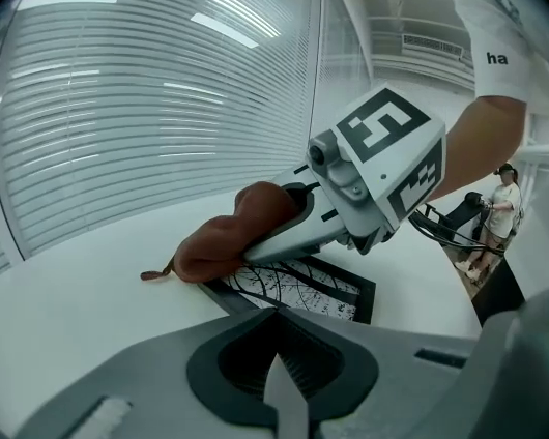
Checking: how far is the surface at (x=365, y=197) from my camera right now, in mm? 101 mm
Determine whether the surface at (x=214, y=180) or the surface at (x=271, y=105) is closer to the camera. the surface at (x=214, y=180)
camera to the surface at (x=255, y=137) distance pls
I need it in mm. 516 mm
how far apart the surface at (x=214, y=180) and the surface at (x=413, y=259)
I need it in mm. 528 mm
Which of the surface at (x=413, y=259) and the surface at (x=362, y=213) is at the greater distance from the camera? the surface at (x=413, y=259)
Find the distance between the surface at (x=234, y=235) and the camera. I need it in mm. 137 mm
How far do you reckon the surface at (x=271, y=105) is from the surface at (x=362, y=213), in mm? 602 mm
